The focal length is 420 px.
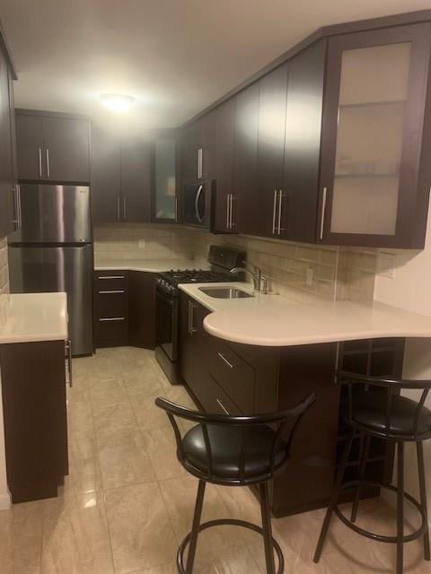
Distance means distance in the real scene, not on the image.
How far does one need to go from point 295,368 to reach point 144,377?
216cm

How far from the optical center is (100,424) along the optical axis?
296 cm

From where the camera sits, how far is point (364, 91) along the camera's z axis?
196cm

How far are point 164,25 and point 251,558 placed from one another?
243 cm

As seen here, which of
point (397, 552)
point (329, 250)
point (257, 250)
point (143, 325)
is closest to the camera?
point (397, 552)

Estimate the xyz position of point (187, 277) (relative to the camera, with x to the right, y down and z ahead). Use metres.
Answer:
(-0.25, -0.08, 3.76)

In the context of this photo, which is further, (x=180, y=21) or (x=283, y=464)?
(x=180, y=21)

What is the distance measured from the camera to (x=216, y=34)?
2.08 m

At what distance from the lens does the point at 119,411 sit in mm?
3158

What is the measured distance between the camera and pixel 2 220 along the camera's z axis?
2.11 metres

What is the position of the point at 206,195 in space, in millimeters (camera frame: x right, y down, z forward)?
(-70, -751, 3467)

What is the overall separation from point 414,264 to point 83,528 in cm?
200

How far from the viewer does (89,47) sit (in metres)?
2.27

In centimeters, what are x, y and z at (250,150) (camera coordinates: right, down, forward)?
(23, -89, 275)

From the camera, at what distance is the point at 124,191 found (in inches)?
173

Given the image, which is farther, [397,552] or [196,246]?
[196,246]

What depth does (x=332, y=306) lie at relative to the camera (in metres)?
2.26

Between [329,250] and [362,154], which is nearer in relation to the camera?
[362,154]

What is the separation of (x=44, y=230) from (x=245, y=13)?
2.77 meters

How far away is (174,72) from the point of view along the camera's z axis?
8.59 feet

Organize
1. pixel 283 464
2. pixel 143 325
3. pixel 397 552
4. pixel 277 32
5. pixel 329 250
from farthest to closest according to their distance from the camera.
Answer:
pixel 143 325 → pixel 329 250 → pixel 277 32 → pixel 397 552 → pixel 283 464

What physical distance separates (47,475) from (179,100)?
8.85ft

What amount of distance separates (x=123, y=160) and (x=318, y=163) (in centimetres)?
281
